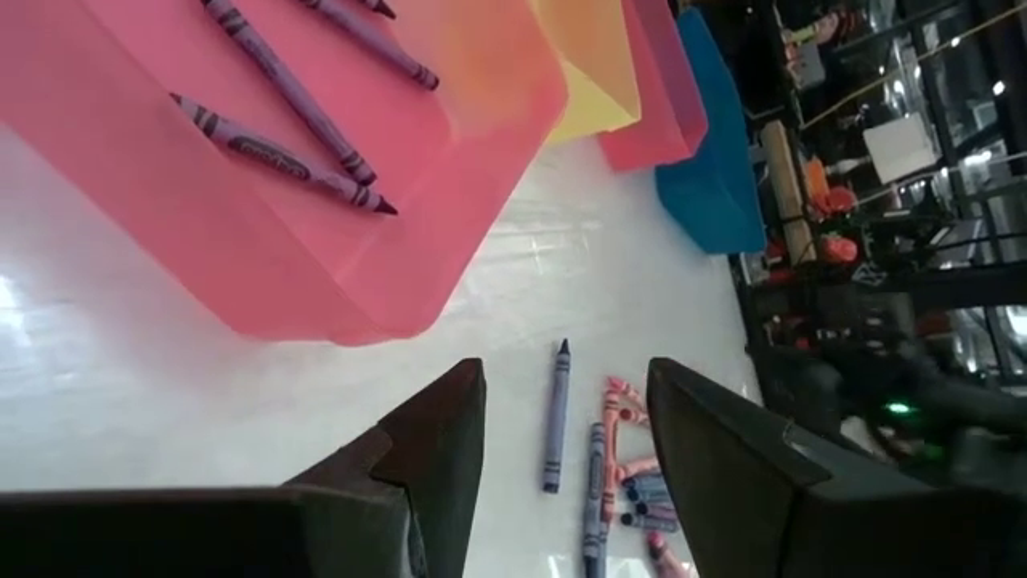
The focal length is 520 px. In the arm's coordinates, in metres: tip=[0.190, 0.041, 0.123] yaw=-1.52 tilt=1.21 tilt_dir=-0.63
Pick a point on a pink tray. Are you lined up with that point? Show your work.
Pink tray: at (308, 270)
Where the gripper would land if lowered vertically: (244, 439)
Error right in the image: about -0.032 m (measured in the arm's xy plane; from this camera angle, the point appears right of the landing spot)
Error up in the image: about 0.028 m
Image right, in the arm's axes = (cos(yaw), sin(yaw)) = (cos(-1.52), sin(-1.52)) = (0.051, -0.999)
Image up, in the arm's axes = (-sin(yaw), cos(yaw)) = (0.999, 0.051)
Move = error right * image right + error up * image up = -0.032 * (0.051, -0.999) + 0.028 * (0.999, 0.051) = (0.026, 0.033) m
Target = tip + move = (0.190, 0.041) + (0.026, 0.033) = (0.216, 0.074) m
Distance to move = sqrt(0.026^2 + 0.033^2) = 0.042 m
Lined up (within 0.02 m)? 0.042 >= 0.02, so no
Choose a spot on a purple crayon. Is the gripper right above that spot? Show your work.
Purple crayon: at (280, 71)
Where the gripper would land if lowered vertically: (244, 439)
Error right in the image: about -0.029 m (measured in the arm's xy plane; from this camera angle, the point appears right of the landing spot)
Error up in the image: about 0.128 m
Image right, in the arm's axes = (cos(yaw), sin(yaw)) = (cos(-1.52), sin(-1.52)) = (0.051, -0.999)
Image up, in the arm's axes = (-sin(yaw), cos(yaw)) = (0.999, 0.051)
Move = error right * image right + error up * image up = -0.029 * (0.051, -0.999) + 0.128 * (0.999, 0.051) = (0.126, 0.035) m
Target = tip + move = (0.190, 0.041) + (0.126, 0.035) = (0.316, 0.076) m
Distance to move = sqrt(0.126^2 + 0.035^2) = 0.131 m
Lined up (within 0.02 m)? 0.131 >= 0.02, so no
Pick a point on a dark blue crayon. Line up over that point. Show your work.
Dark blue crayon: at (562, 376)
Where the gripper would land if lowered vertically: (244, 439)
Error right in the image: about 0.179 m
Error up in the image: about 0.066 m
Image right, in the arm's axes = (cos(yaw), sin(yaw)) = (cos(-1.52), sin(-1.52)) = (0.051, -0.999)
Image up, in the arm's axes = (-sin(yaw), cos(yaw)) = (0.999, 0.051)
Move = error right * image right + error up * image up = 0.179 * (0.051, -0.999) + 0.066 * (0.999, 0.051) = (0.075, -0.175) m
Target = tip + move = (0.190, 0.041) + (0.075, -0.175) = (0.265, -0.134) m
Distance to move = sqrt(0.075^2 + (-0.175)^2) = 0.190 m
Already lined up (within 0.02 m)? 0.190 >= 0.02, so no
